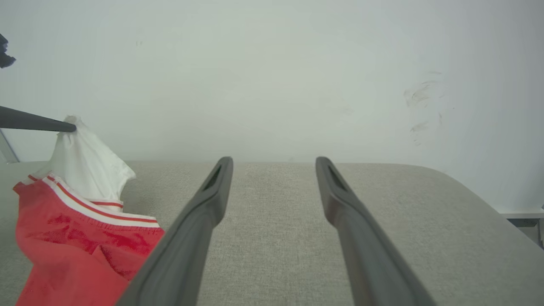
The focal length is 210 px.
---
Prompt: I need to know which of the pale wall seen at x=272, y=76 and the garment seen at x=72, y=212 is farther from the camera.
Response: The pale wall.

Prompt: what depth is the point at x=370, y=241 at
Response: 6.4 cm.

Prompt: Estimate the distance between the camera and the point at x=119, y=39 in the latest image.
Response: 52.9 cm.

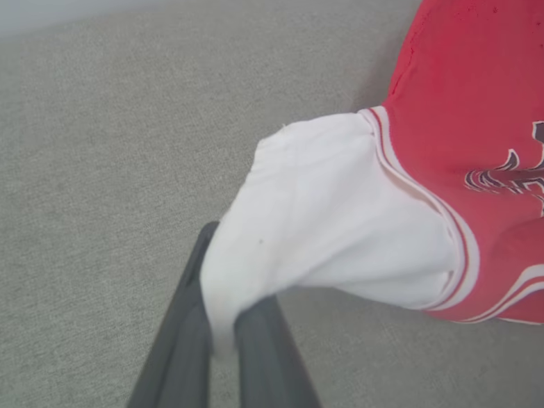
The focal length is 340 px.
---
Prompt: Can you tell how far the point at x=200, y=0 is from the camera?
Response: 36.1 cm.

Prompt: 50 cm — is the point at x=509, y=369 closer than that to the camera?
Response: Yes.

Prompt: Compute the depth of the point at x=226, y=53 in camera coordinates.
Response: 32.5 cm.

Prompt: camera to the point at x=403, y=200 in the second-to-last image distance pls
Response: 31.5 cm.

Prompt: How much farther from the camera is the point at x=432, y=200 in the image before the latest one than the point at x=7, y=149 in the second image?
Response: 7.4 cm.

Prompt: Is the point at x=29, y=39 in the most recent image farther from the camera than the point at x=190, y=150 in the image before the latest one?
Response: No.

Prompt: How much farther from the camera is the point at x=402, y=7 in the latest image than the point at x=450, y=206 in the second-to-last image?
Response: 9.2 cm.

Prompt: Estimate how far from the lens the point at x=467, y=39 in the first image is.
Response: 47.5 cm.

